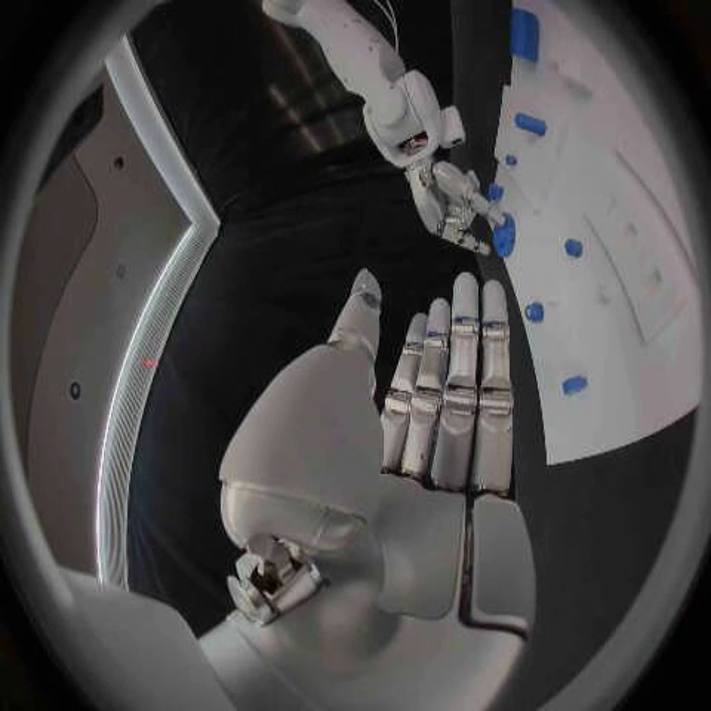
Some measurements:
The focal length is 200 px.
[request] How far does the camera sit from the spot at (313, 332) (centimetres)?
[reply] 80.9 centimetres
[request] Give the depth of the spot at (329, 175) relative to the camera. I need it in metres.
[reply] 1.220 metres
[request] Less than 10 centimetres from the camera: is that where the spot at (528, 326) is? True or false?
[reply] False
